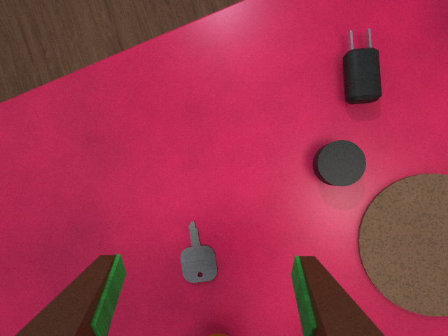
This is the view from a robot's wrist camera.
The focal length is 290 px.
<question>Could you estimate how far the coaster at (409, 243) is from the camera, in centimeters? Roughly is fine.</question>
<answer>Depth: 21 cm.</answer>
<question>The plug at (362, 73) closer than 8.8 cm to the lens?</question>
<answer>Nope.</answer>
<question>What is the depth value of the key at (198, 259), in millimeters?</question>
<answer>That's 230 mm.</answer>
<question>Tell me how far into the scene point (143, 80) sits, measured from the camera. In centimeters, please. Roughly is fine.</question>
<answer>24 cm from the camera.</answer>
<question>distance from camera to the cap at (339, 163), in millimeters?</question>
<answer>Estimated at 204 mm.</answer>
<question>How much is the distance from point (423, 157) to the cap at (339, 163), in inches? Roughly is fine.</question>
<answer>approx 3 in</answer>
